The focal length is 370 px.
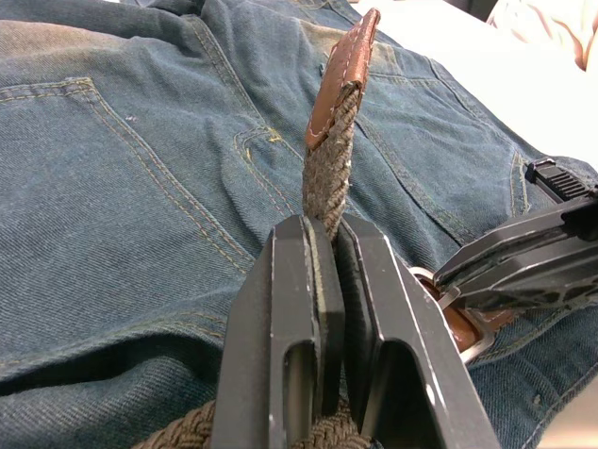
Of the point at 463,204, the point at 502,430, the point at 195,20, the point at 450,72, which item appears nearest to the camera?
the point at 502,430

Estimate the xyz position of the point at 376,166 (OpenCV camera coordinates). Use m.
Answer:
(0.052, -0.039, 0.249)

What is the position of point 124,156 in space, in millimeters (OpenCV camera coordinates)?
(-93, -36, 195)

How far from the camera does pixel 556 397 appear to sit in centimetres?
16.3

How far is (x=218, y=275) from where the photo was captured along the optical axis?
6.17 inches

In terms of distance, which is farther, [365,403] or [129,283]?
[129,283]

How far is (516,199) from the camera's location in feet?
0.872

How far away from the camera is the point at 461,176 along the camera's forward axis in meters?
0.281

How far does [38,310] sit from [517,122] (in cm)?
44.9

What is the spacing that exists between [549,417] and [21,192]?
24.7 cm

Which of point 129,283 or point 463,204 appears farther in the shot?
point 463,204

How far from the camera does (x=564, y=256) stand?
0.461ft

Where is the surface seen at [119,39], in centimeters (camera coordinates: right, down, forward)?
(-13.0, -13.3, 26.4)

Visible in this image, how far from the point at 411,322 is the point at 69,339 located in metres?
0.118

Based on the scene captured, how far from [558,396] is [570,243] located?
72mm

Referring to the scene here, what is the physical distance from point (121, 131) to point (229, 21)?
6.25 inches

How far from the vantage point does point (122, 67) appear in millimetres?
243

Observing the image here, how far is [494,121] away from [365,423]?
15.69 inches

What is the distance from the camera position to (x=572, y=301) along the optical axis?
144mm

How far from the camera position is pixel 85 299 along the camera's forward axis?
0.136 meters

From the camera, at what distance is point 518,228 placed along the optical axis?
0.511 ft

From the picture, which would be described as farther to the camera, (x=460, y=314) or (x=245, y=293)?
(x=460, y=314)

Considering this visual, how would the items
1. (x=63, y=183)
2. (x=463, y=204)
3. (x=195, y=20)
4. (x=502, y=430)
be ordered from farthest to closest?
(x=195, y=20) → (x=463, y=204) → (x=63, y=183) → (x=502, y=430)
